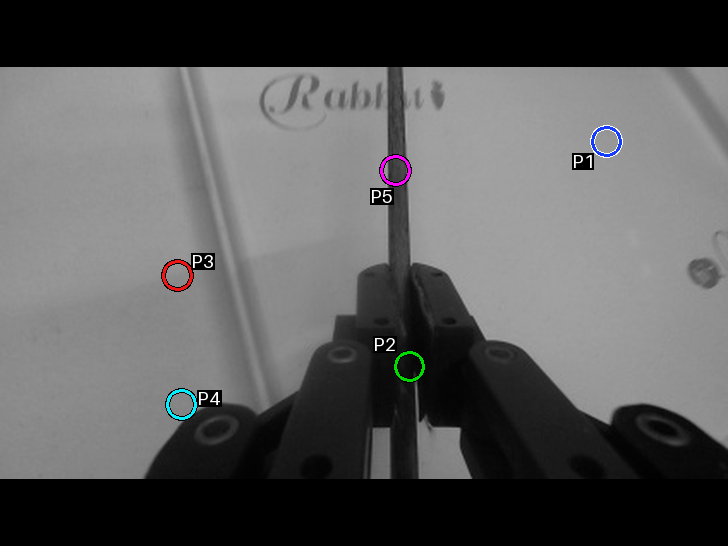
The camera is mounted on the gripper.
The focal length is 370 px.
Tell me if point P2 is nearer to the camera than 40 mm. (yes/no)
No
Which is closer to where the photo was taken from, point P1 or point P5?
point P5
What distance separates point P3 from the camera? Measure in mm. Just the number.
126
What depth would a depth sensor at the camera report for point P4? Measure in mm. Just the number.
113
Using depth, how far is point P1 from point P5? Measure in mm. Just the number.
186
